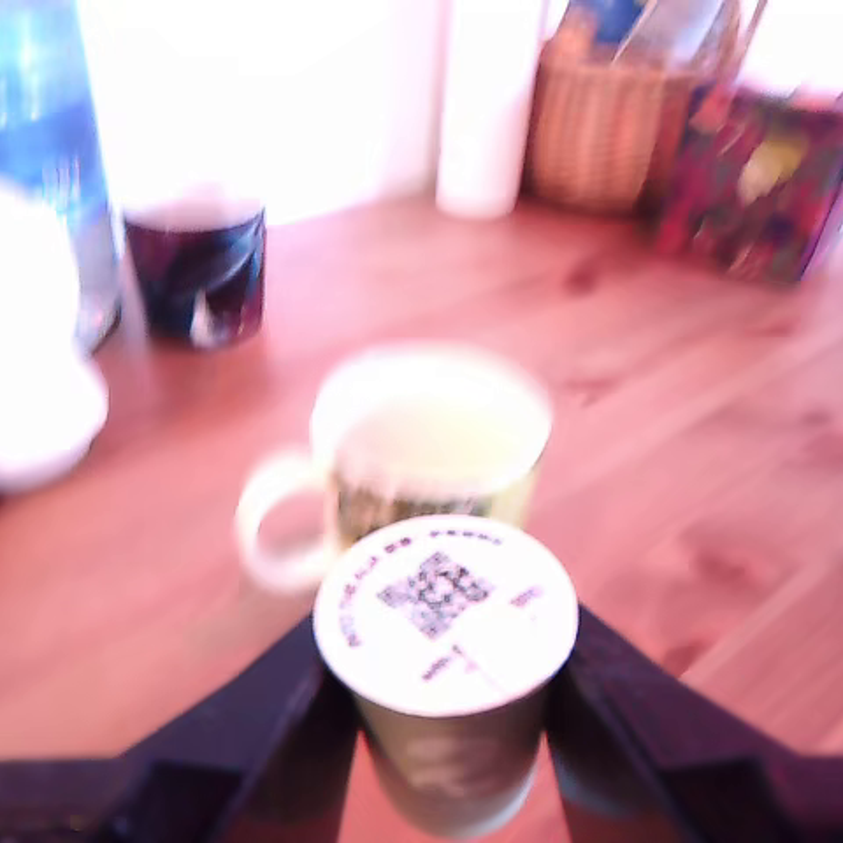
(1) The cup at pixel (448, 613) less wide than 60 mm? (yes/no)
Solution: yes
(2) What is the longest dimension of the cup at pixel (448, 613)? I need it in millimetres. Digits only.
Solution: 42
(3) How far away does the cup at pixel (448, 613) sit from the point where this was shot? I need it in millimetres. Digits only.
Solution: 100
